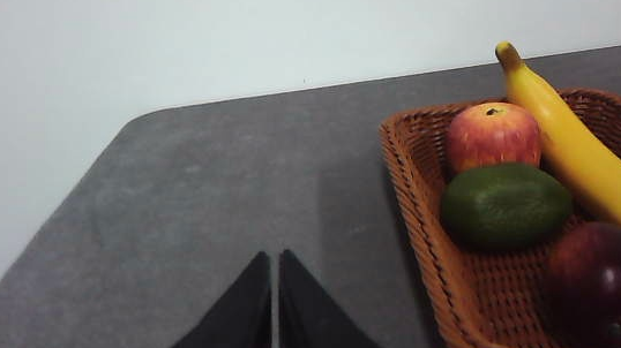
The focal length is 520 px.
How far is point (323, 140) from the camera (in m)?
0.588
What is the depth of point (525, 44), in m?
0.721
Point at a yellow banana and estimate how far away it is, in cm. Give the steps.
Position in the image: (598, 178)
Edges: (545, 157), (580, 122)
Span in pixels = sqrt((580 - 545)**2 + (157 - 122)**2) = 49 px
True span ~ 3.6 cm
Distance from the camera = focal length * true span / span in pixels = 520 * 3.6 / 49 = 38.2 cm
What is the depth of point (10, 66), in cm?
73.4
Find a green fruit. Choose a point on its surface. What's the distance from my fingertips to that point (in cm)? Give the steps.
Where the fingertips would meet: at (279, 266), depth ~ 12.3 cm
Green fruit: at (503, 206), depth ~ 33.3 cm
Ahead = object depth - fingertip depth = 33.3 - 12.3 = 21.0 cm
Right of the fingertips ~ 14.3 cm
Down from the fingertips ~ 1.2 cm
Straight-line distance = sqrt(ahead**2 + right**2 + down**2) = sqrt(21.0**2 + 14.3**2 + 1.2**2) = 25.4 cm
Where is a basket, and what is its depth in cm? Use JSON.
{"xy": [486, 296], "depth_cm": 32.3}
